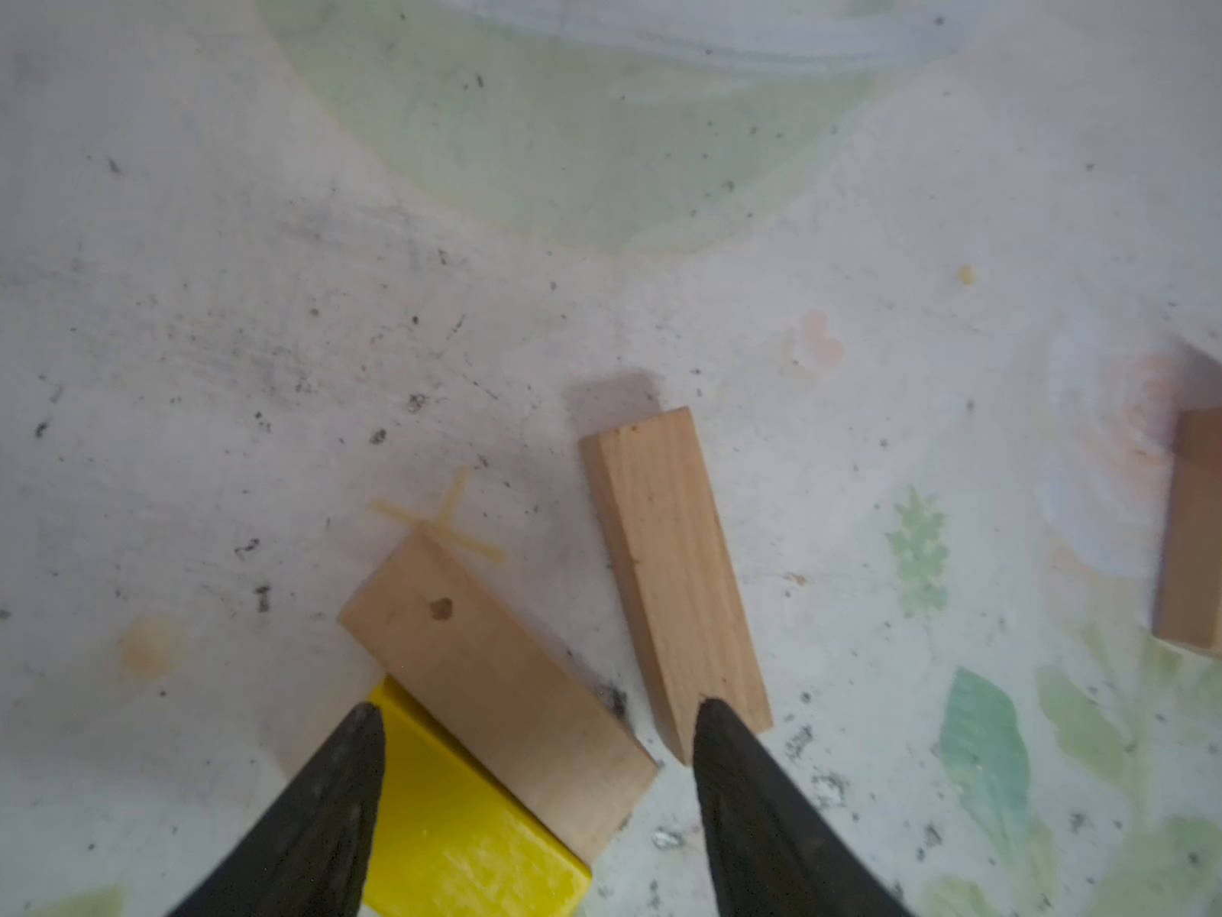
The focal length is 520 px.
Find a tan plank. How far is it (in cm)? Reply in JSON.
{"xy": [446, 638], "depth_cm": 10.9}
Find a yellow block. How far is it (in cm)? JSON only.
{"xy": [466, 854], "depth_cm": 10.8}
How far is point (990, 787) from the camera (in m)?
0.153
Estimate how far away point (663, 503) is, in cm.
12.1
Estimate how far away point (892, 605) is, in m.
0.150
